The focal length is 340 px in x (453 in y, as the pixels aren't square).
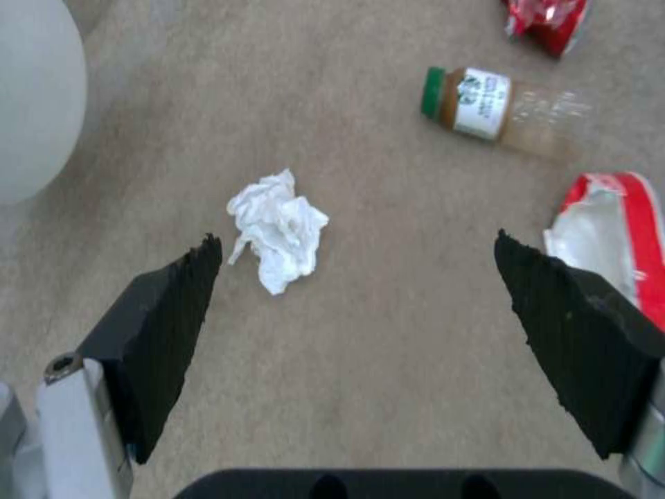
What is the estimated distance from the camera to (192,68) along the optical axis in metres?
0.469

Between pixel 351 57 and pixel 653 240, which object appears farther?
pixel 351 57

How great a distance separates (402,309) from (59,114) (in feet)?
1.276

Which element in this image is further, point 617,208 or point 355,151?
point 355,151

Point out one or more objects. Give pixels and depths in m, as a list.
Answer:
- tissue (279, 229): 0.378 m

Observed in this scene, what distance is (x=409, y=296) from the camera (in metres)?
0.355

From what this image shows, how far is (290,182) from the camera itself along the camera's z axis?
391 mm

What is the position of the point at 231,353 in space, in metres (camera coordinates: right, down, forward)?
(-0.112, 0.085, 0.367)

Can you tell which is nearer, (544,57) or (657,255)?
(657,255)

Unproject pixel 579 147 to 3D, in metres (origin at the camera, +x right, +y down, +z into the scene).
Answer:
(0.270, -0.083, 0.367)

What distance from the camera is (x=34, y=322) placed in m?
0.408

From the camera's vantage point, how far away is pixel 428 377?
33.3cm

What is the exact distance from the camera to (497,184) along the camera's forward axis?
370mm

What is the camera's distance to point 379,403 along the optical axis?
33.4cm

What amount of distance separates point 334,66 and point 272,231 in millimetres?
188

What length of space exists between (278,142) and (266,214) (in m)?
0.081

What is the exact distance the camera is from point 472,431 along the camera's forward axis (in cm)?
31.7

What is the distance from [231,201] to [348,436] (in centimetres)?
23.5
